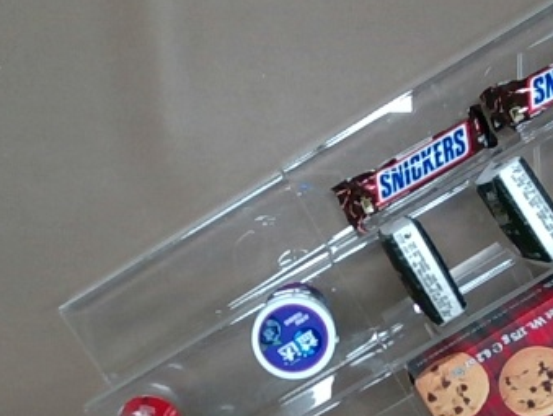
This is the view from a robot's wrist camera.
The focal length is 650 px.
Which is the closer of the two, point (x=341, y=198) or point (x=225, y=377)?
Point (x=341, y=198).
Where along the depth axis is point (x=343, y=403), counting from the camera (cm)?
Around 51.8 cm.
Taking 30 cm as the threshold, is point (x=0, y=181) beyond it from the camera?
Yes.
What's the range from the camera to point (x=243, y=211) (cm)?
Around 57.4 cm.
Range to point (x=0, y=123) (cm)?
Around 59.0 cm.
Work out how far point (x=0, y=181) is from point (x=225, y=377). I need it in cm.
Around 25.9 cm.
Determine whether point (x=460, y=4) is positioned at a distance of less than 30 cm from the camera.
No.
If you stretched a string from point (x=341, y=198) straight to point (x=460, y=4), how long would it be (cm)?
Around 22.6 cm.
